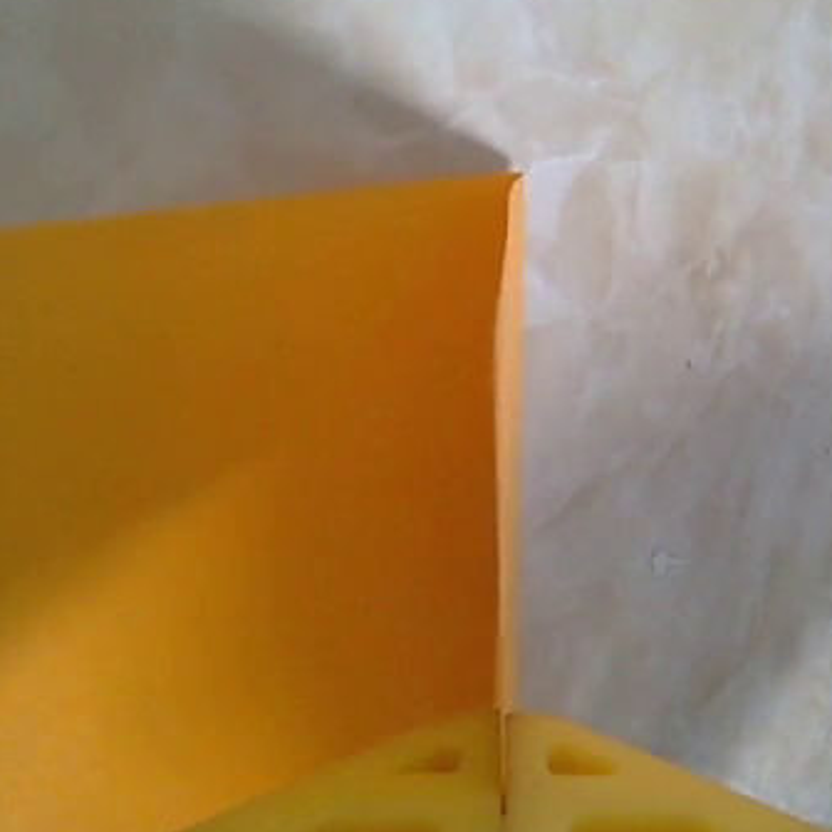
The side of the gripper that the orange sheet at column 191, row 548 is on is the left.
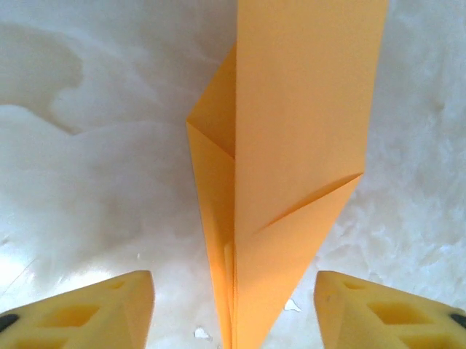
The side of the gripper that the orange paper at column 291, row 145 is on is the right.
